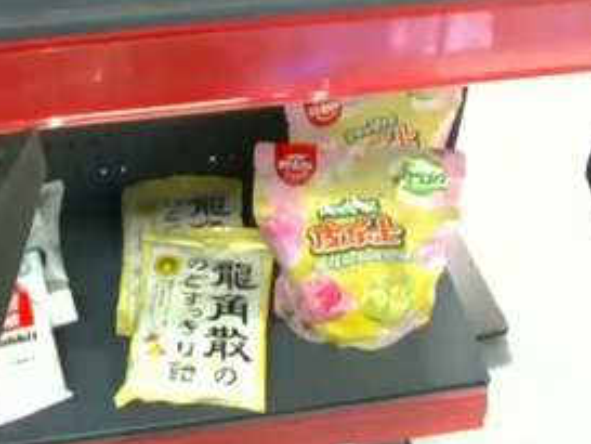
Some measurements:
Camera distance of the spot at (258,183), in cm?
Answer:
59.3 centimeters.
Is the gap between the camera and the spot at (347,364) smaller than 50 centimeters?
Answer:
No.
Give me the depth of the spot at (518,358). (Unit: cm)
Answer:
125.3 centimeters.
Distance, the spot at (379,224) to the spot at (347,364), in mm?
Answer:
157 millimeters.
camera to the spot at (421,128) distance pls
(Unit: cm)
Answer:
61.2 centimeters.
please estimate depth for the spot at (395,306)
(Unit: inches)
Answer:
26.3 inches.
